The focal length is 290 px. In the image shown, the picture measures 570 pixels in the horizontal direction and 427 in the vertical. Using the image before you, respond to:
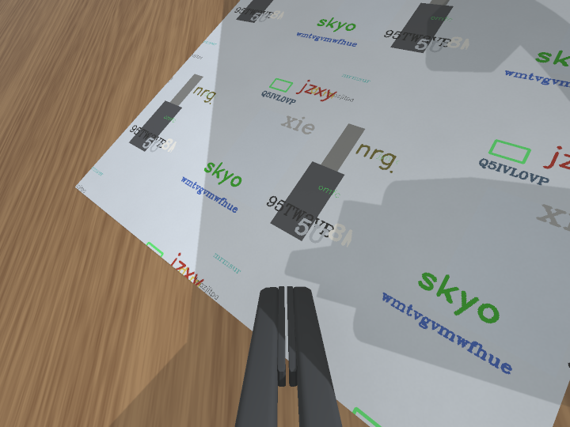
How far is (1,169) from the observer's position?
0.603 feet

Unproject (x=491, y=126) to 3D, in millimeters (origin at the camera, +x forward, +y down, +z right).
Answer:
(107, -33, 77)

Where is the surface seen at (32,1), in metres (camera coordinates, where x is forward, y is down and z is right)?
(0.297, -0.220, -0.262)

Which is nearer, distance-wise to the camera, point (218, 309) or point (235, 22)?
point (218, 309)

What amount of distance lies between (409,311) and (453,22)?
13.2 centimetres

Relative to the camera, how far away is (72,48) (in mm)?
227

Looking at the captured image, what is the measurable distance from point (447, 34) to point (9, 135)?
276 mm

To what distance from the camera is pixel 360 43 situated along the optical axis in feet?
0.469

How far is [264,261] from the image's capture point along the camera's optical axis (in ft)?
0.358

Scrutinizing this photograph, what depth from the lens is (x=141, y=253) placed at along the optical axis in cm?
12.7

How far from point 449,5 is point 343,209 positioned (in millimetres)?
117

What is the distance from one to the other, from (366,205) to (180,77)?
138 mm

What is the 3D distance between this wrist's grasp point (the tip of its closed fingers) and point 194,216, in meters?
0.059

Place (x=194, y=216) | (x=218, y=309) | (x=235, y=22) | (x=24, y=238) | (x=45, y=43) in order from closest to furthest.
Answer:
(x=218, y=309) < (x=194, y=216) < (x=24, y=238) < (x=235, y=22) < (x=45, y=43)

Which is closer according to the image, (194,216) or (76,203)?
(194,216)

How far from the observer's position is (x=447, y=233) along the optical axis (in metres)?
0.096

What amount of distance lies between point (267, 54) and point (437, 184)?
116 mm

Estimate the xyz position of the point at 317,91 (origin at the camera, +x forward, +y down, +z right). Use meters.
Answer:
(0.138, -0.059, 0.016)

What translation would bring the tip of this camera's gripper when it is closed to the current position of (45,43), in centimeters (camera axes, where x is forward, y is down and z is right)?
(15.3, -17.2, -20.5)

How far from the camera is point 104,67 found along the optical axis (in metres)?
0.201

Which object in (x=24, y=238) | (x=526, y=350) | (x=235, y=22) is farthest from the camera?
(x=235, y=22)

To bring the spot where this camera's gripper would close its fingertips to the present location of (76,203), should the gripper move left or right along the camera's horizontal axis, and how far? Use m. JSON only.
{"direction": "left", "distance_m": 0.111}

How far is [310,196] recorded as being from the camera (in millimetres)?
115

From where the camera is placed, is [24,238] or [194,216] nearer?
[194,216]

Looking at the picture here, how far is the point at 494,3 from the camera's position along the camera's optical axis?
0.130 metres

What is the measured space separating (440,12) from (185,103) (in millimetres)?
137
